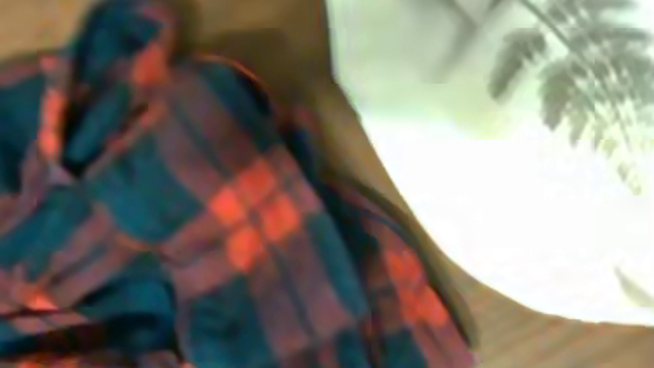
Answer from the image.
Prompt: Distance from point [480, 177] to point [483, 74]?
A: 0.6 inches B: 2.0 inches C: 0.9 inches D: 1.3 inches
Response: D

Prompt: How far into the scene is point [483, 74], counting from the camera?
A: 7.5 inches B: 14.2 inches
Response: A

Prompt: What's the camera's distance to point [318, 51]?
A: 9.0 inches B: 6.4 inches C: 4.5 inches
Response: A

Prompt: I want to know how far point [480, 177] is from the camera.
A: 7.9 inches B: 14.6 inches
Response: A

Prompt: How far is point [346, 56] from point [531, 217]?
A: 9.7 inches B: 5.8 inches C: 3.5 inches D: 16.2 inches
Response: C

Prompt: How far from point [318, 51] is point [131, 316]?
A: 9.1 inches B: 5.0 inches
Response: B

Prompt: In this picture, how far from the camera is point [346, 56]?
A: 12.4 inches B: 17.6 inches C: 6.1 inches D: 8.7 inches
Response: D

